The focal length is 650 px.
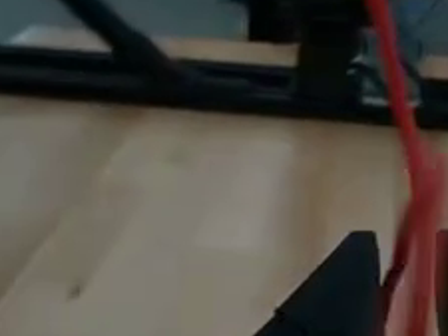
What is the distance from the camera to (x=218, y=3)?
123.65 inches

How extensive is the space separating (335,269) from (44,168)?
437 millimetres

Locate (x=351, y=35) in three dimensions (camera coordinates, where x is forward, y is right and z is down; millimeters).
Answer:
(525, 106, -111)

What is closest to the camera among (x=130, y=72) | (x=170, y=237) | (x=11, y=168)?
(x=170, y=237)

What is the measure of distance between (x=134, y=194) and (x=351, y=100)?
20.1 centimetres

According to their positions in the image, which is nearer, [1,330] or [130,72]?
[1,330]

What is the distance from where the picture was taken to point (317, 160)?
0.49m

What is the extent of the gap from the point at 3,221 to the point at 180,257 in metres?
0.12

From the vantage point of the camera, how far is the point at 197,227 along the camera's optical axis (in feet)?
1.40

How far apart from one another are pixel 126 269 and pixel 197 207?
0.236 feet

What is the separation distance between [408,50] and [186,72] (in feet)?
0.74

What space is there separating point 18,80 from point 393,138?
333 millimetres

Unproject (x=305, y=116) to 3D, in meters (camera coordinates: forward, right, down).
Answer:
(0.555, 0.072, -0.045)

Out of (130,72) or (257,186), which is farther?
(130,72)

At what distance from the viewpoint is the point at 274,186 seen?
1.530 feet

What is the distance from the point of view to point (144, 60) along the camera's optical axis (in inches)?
22.77

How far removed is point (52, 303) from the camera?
37.4 centimetres

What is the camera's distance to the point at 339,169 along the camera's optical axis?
482 mm

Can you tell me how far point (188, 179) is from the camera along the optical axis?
476 mm

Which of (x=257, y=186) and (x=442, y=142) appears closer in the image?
(x=257, y=186)

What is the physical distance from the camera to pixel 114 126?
1.816ft

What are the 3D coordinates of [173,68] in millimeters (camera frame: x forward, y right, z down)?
(579, -41, -87)

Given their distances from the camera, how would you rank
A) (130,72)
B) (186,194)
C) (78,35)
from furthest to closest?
(78,35) → (130,72) → (186,194)
